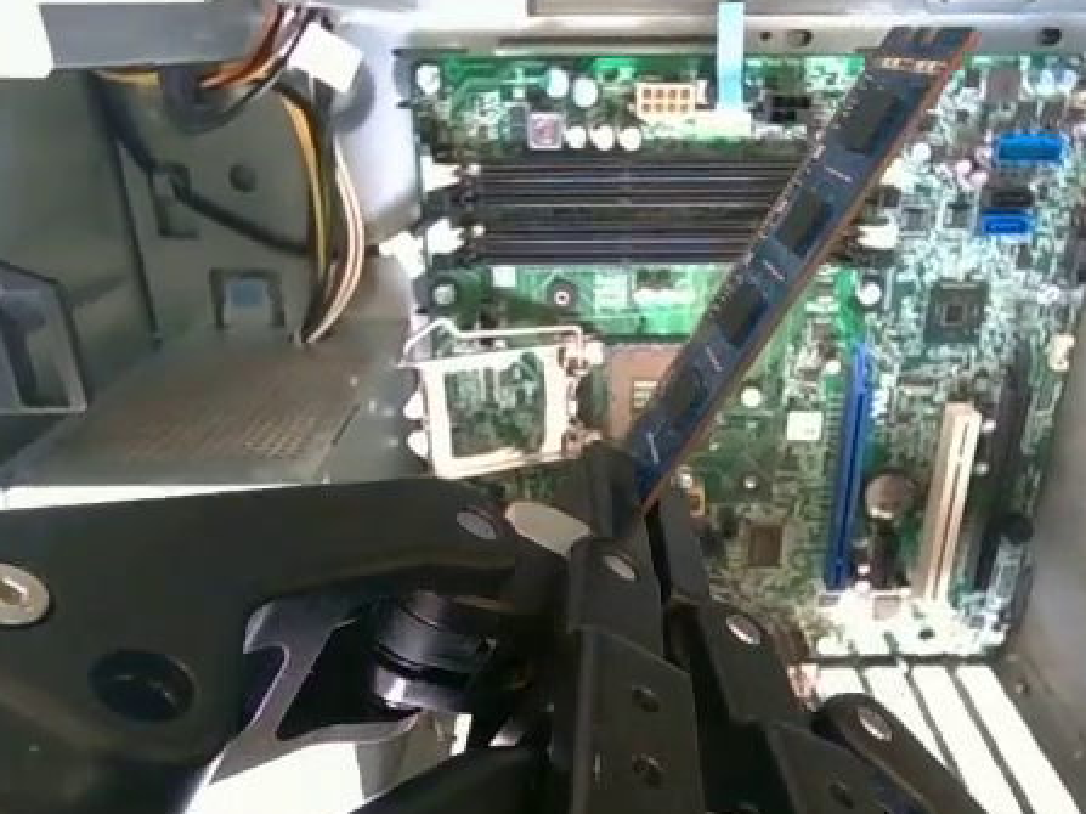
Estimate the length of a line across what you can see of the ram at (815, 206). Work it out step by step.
Physical size ≈ 7.5 cm
Opposite edges: (640, 459), (938, 30)
Size in the image = √((938 - 640)² + (459 - 30)²) = 522 px
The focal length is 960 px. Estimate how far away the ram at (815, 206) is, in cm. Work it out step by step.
Distance from the camera = focal length · physical size / size in the image = 960 · 7.5 / 522 = 13.8 cm
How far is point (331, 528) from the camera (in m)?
0.096
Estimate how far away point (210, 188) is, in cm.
34.4
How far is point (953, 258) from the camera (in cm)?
34.7
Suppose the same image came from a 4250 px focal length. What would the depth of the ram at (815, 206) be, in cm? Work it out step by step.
Distance from the camera = focal length · physical size / size in the image = 4250 · 7.5 / 522 = 61.1 cm
